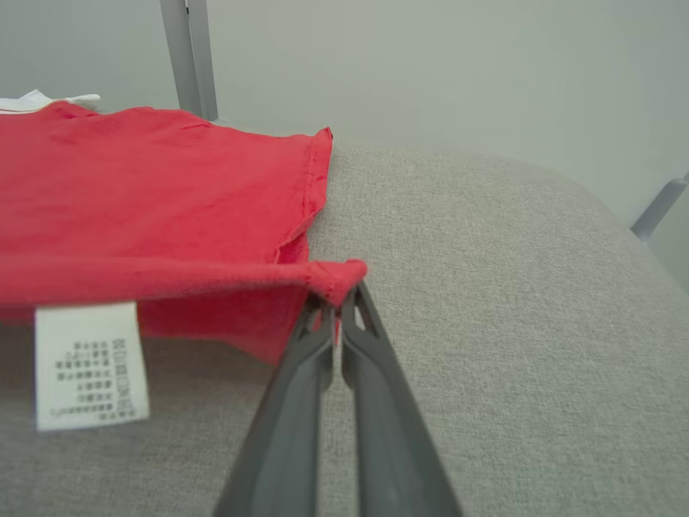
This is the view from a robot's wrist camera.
Query: Find the real distance, not the image one, between the garment at 81,187 and the surface at 644,425.
1. 9.2 inches
2. 22.5 inches
3. 14.3 inches
Result: 3
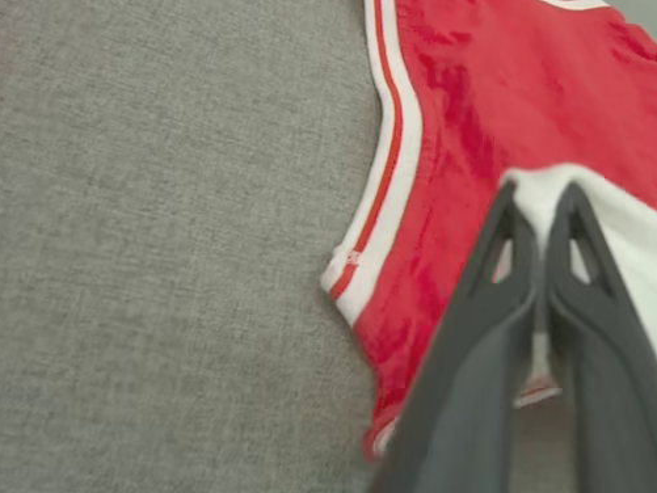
Query: Find the real distance, not the image one, between the surface at 487,109 and the surface at 269,420.
1. 1.6 inches
2. 3.7 inches
3. 5.6 inches
4. 2.4 inches
Result: 3
